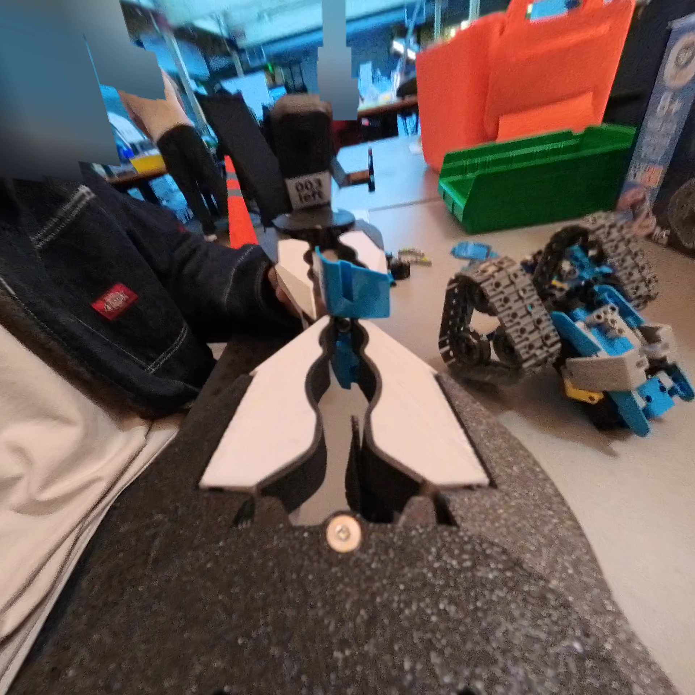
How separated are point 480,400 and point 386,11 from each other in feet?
23.52

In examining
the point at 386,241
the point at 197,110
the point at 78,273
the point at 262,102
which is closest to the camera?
the point at 78,273

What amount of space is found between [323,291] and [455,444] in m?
0.09

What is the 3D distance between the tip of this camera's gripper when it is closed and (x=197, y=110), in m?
5.66

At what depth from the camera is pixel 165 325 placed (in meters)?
0.34

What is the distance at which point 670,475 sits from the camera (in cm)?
19.5

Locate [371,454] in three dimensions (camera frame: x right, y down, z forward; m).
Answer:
(0.006, 0.026, 0.071)

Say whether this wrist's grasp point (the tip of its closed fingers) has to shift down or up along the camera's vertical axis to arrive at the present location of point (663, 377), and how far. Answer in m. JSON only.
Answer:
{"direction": "down", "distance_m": 0.037}

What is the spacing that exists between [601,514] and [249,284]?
1.216 feet

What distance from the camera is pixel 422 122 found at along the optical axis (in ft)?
2.84

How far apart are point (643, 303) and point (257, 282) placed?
1.192ft

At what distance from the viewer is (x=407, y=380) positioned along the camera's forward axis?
0.303 ft

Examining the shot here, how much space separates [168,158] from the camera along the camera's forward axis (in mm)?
2521

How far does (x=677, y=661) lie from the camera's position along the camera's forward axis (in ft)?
0.45

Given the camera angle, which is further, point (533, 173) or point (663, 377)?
point (533, 173)

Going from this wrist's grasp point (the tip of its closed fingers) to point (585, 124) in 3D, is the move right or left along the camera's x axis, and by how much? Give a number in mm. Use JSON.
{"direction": "right", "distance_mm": 488}

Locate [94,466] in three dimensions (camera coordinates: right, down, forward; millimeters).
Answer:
(-236, 111, 272)

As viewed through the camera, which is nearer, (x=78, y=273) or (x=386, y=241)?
(x=78, y=273)

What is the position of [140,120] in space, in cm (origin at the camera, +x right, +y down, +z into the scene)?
(-168.2, -184.4, 236.7)

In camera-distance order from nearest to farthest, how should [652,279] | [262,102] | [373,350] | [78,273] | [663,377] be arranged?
[373,350]
[663,377]
[652,279]
[78,273]
[262,102]

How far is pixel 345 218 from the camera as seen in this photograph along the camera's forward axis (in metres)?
0.26

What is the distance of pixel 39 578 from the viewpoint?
0.737 feet

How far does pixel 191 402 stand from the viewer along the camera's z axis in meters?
0.35

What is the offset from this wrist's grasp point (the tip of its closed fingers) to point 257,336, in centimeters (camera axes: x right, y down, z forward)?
(-11.1, 0.1, 21.0)

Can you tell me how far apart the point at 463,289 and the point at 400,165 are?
1029 mm

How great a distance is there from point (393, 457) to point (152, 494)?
53mm
